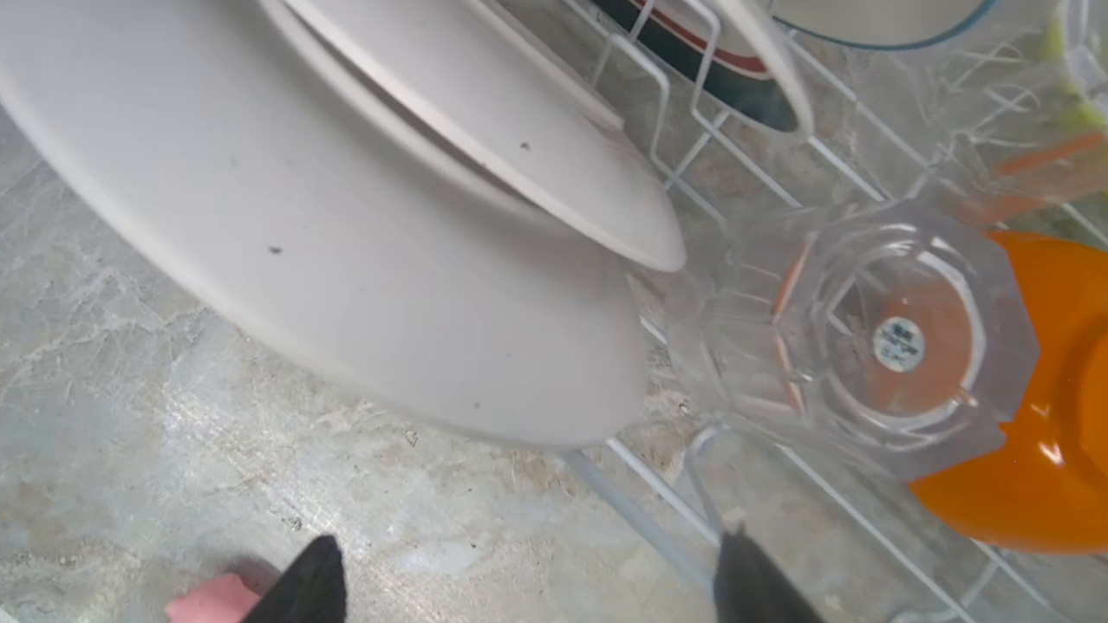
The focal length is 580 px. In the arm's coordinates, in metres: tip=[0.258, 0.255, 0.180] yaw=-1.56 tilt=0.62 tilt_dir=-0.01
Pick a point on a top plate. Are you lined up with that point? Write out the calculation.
Top plate: at (410, 28)
Going straight down, the gripper lands at: (519, 418)
Gap right in the picture ≈ -0.022 m
Gap up in the picture ≈ 0.090 m
Picture right, in the arm's axes = (cos(yaw), sin(yaw)) = (cos(-1.56), sin(-1.56)) = (0.011, -1.000)
Picture up, in the arm's axes = (-sin(yaw), cos(yaw)) = (1.000, 0.011)
Move = gap right * picture right + gap up * picture up = -0.022 * (0.011, -1.000) + 0.090 * (1.000, 0.011) = (0.090, 0.023) m
New position = tip + move = (0.258, 0.255) + (0.090, 0.023) = (0.348, 0.278) m
Length of the move = sqrt(0.090^2 + 0.023^2) = 0.093 m
Lined up (within 0.02 m)? 0.093 >= 0.02, so no
